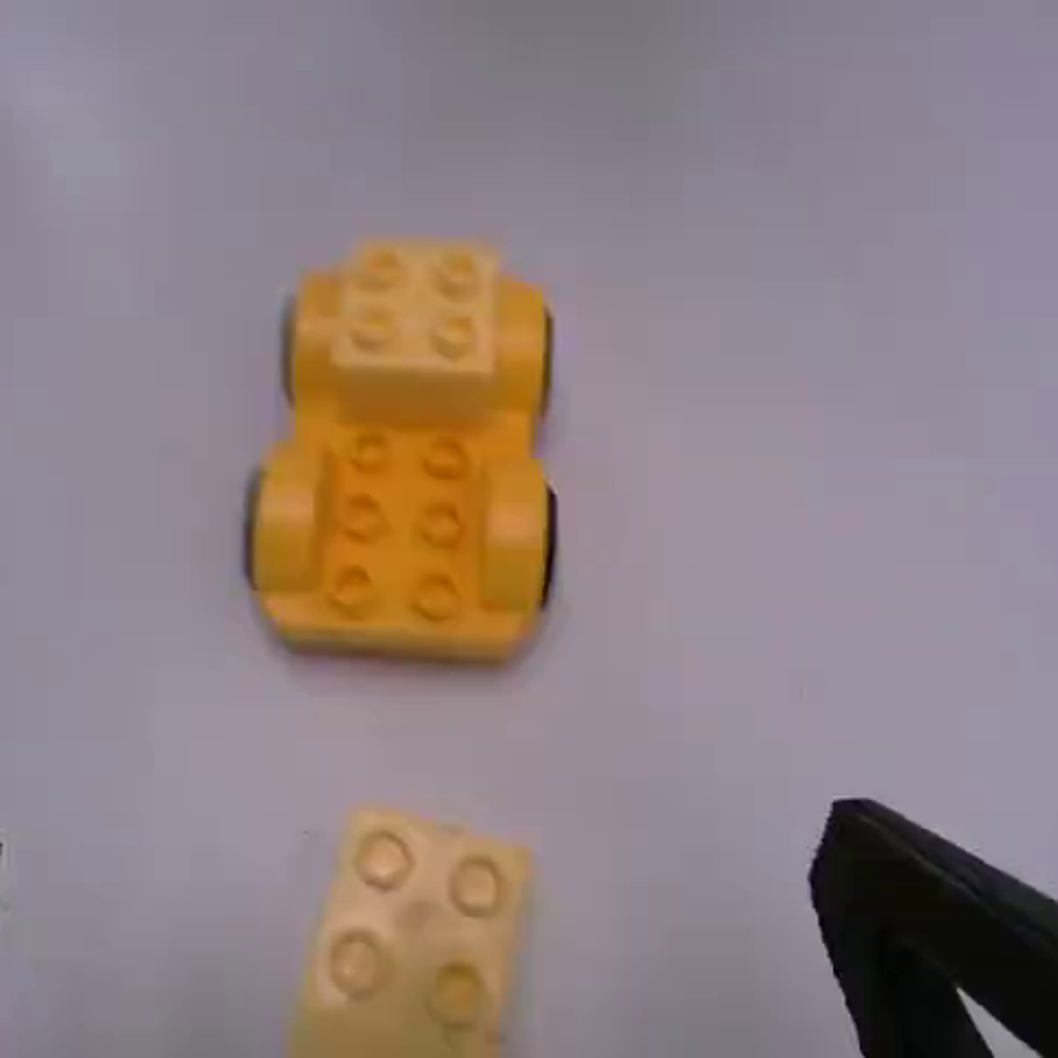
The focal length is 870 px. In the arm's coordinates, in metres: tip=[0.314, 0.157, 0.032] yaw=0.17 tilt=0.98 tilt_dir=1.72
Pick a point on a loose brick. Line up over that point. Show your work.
Loose brick: at (413, 937)
Going straight down, the gripper lands at: (400, 916)
Offset right in the image ≈ 0.001 m
Offset up in the image ≈ -0.003 m
Image right, in the arm's axes = (cos(yaw), sin(yaw)) = (cos(0.17), sin(0.17)) = (0.986, 0.169)
Image up, in the arm's axes = (-sin(yaw), cos(yaw)) = (-0.169, 0.986)
Move = offset right × image right + offset up × image up = 0.001 × (0.986, 0.169) + (-0.003) × (-0.169, 0.986) = (0.001, -0.003) m
New position = tip + move = (0.314, 0.157) + (0.001, -0.003) = (0.315, 0.154) m
Length of the move = √(0.001² + (-0.003)²) = 0.003 m
Lined up before the move (within 0.02 m)? 0.003 < 0.02, so yes
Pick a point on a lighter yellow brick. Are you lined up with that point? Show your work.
Lighter yellow brick: at (417, 331)
Going straight down, the gripper lands at: (400, 916)
Offset right in the image ≈ 0.003 m
Offset up in the image ≈ 0.108 m
Image right, in the arm's axes = (cos(yaw), sin(yaw)) = (cos(0.17), sin(0.17)) = (0.986, 0.169)
Image up, in the arm's axes = (-sin(yaw), cos(yaw)) = (-0.169, 0.986)
Move = offset right × image right + offset up × image up = 0.003 × (0.986, 0.169) + 0.108 × (-0.169, 0.986) = (-0.015, 0.107) m
New position = tip + move = (0.314, 0.157) + (-0.015, 0.107) = (0.299, 0.264) m
Length of the move = √((-0.015)² + 0.107²) = 0.108 m
Lined up (within 0.02 m)? 0.108 ≥ 0.02, so no
